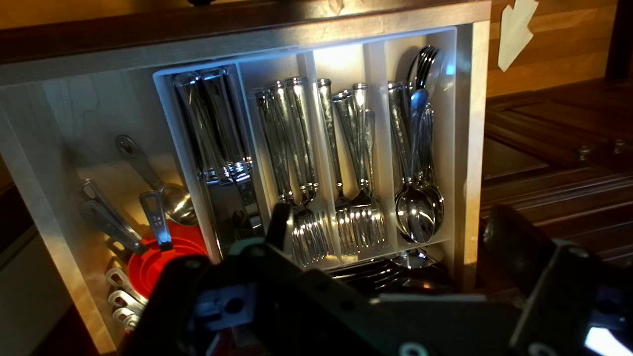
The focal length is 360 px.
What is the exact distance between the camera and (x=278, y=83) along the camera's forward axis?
1.219 ft

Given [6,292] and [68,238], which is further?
[6,292]

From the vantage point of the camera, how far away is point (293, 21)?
30.3 centimetres

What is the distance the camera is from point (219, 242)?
0.408 m

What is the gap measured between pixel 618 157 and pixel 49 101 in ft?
2.853

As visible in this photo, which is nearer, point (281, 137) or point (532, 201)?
point (281, 137)

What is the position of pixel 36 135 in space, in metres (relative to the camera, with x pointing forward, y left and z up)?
(0.319, 0.247, 0.038)

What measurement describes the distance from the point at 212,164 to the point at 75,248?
0.149m

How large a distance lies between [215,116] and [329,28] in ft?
0.452

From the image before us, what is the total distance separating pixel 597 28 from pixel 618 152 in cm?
82.8

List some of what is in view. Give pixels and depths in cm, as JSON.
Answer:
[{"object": "stored forks", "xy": [360, 230], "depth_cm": 43.4}, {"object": "spoons", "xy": [414, 213], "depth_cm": 42.2}, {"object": "pulled-out wooden drawer", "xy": [476, 123], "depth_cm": 37.4}, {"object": "utensil organizer", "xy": [448, 148], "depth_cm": 40.2}, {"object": "knives", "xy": [213, 133], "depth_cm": 36.4}]

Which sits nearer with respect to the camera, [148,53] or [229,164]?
[148,53]

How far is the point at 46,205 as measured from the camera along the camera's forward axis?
31.8cm

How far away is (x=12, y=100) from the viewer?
29.6cm

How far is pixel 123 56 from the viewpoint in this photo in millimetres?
286

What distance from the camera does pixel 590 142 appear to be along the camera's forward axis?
754 mm

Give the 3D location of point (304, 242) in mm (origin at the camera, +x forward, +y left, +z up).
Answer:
(426, 17, -73)

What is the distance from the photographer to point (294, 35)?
1.012 ft
